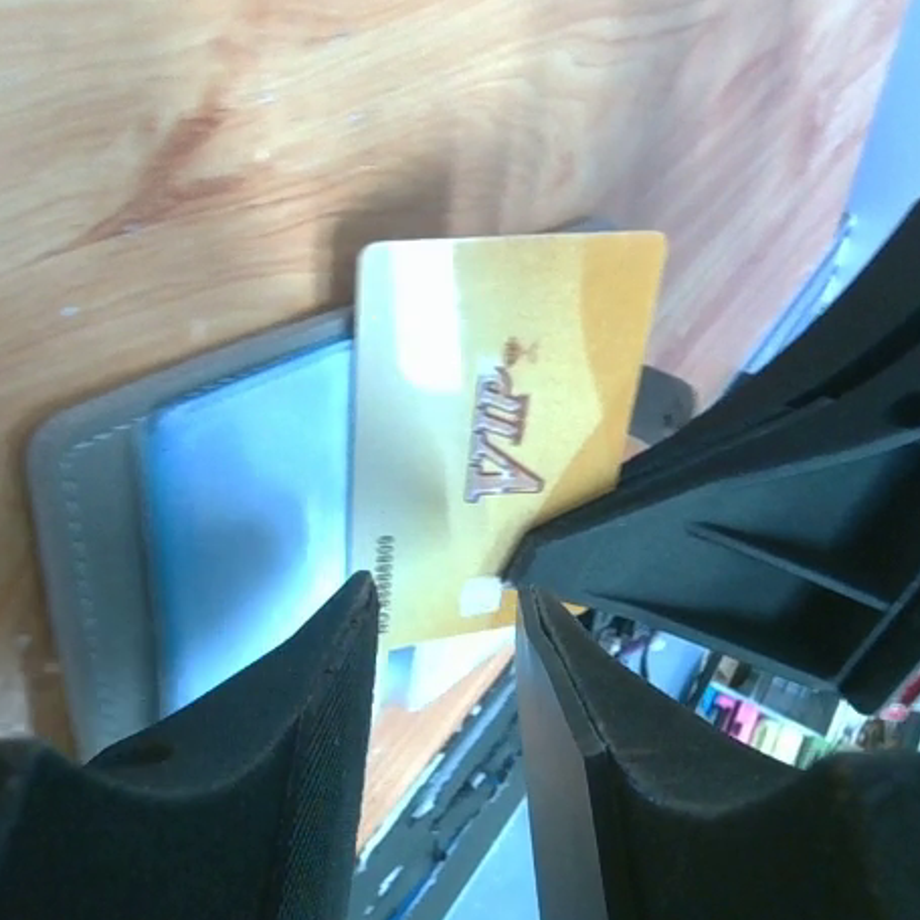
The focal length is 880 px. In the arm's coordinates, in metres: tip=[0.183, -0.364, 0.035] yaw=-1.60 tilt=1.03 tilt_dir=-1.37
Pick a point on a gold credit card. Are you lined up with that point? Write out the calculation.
Gold credit card: pixel (500, 425)
Spot straight below the gripper: (343, 545)
Gap right in the picture ≈ 0.029 m
Gap up in the picture ≈ 0.016 m
Picture right, in the arm's axes = (cos(yaw), sin(yaw)) = (cos(-1.60), sin(-1.60)) = (-0.029, -1.000)
Picture up, in the arm's axes = (-sin(yaw), cos(yaw)) = (1.000, -0.029)
Move = gap right × picture right + gap up × picture up = 0.029 × (-0.029, -1.000) + 0.016 × (1.000, -0.029) = (0.015, -0.029) m
New position = tip + move = (0.183, -0.364) + (0.015, -0.029) = (0.198, -0.393) m
Length of the move = √(0.015² + (-0.029)²) = 0.033 m
Lined up (within 0.02 m)? 0.033 ≥ 0.02, so no
